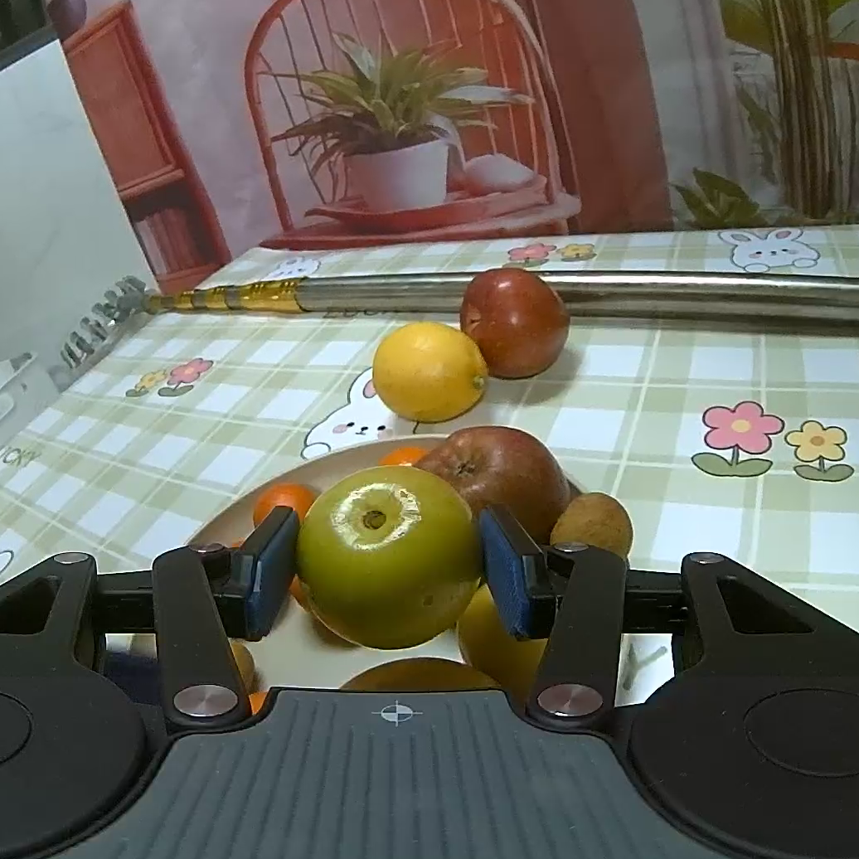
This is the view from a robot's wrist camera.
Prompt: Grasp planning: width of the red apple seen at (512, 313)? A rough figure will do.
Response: A gripper closing on the red apple seen at (512, 313) needs an opening of about 5 cm.

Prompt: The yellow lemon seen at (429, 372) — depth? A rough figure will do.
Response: The z-distance from the camera to the yellow lemon seen at (429, 372) is 32 cm.

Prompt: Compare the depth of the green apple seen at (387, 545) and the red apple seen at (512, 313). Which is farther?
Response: Measured from the camera, the farther of the green apple seen at (387, 545) and the red apple seen at (512, 313) is the red apple.

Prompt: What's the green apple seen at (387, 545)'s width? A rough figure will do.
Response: Measured across, the green apple seen at (387, 545) comes to 4 cm.

